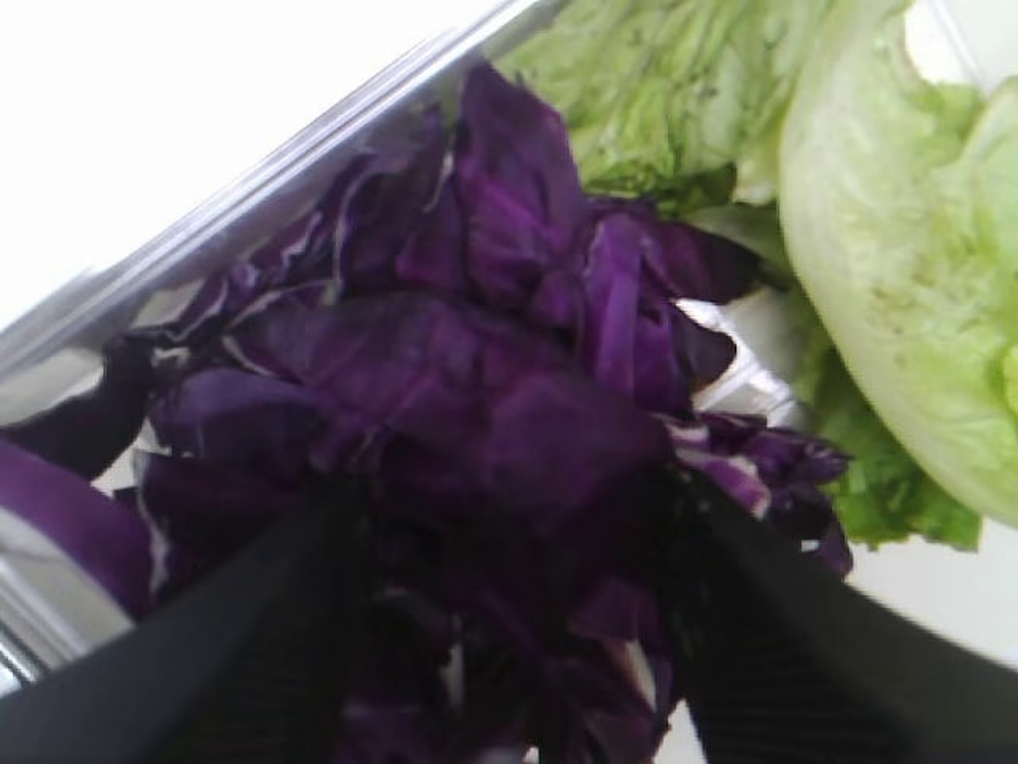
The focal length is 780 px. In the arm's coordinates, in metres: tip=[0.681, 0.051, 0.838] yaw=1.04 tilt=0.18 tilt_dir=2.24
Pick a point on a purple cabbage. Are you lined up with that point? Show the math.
Purple cabbage: pixel (462, 400)
Going straight down, the gripper lands at: (515, 512)
Offset right in the picture ≈ -0.009 m
Offset up in the picture ≈ 0.017 m
Picture right, in the arm's axes = (cos(yaw), sin(yaw)) = (cos(1.04), sin(1.04)) = (0.506, 0.862)
Picture up, in the arm's axes = (-sin(yaw), cos(yaw)) = (-0.862, 0.506)
Move = offset right * picture right + offset up * picture up = -0.009 * (0.506, 0.862) + 0.017 * (-0.862, 0.506) = (-0.019, 0.001) m
Target = tip + move = (0.681, 0.051) + (-0.019, 0.001) = (0.662, 0.052) m
Distance to move = sqrt((-0.019)^2 + 0.001^2) = 0.019 m
Lined up (within 0.02 m)? 0.019 < 0.02, so yes
